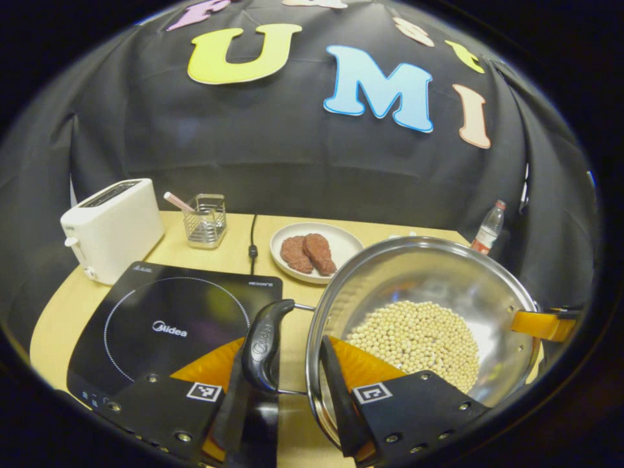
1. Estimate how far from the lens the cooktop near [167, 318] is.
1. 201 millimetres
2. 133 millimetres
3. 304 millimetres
1.
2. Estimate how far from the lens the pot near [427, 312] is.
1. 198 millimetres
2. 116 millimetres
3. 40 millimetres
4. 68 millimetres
1.
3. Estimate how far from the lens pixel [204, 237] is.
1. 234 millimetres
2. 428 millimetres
2.
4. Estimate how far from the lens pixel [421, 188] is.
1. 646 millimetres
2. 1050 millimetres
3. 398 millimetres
1.
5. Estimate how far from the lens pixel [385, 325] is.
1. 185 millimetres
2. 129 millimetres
1.
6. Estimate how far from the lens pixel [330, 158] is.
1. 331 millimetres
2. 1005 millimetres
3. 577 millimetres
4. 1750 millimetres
3.
